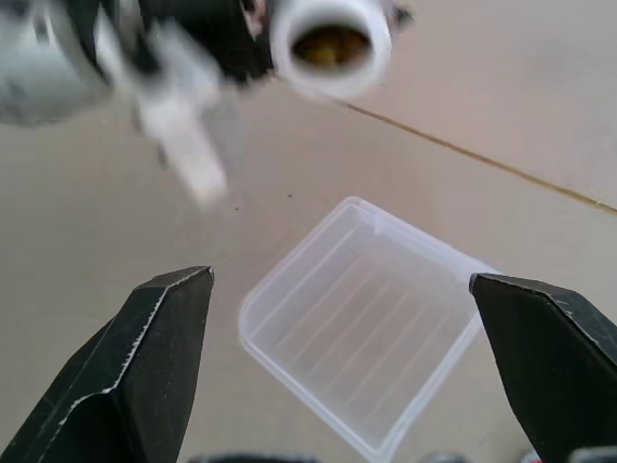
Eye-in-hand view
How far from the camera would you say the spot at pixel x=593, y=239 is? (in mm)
257
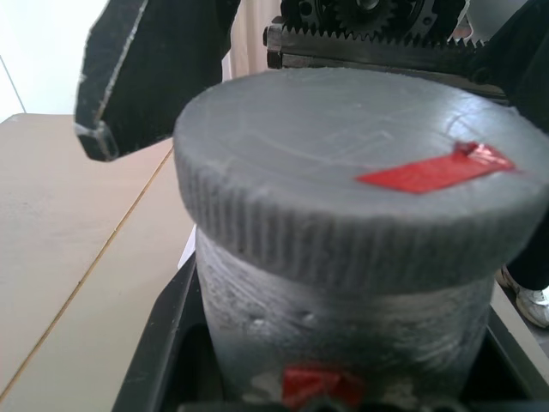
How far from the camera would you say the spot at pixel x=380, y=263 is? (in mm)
47
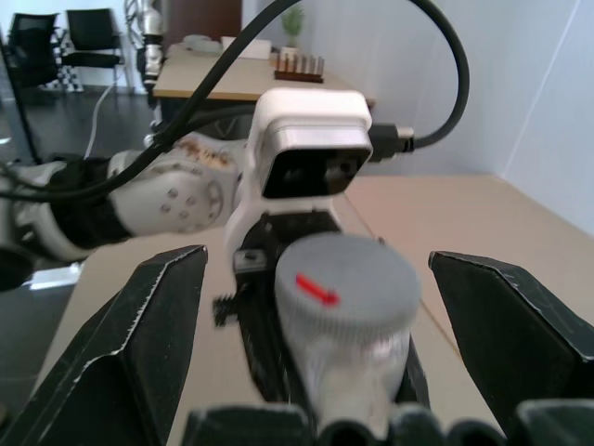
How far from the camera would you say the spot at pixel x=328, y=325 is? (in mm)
99
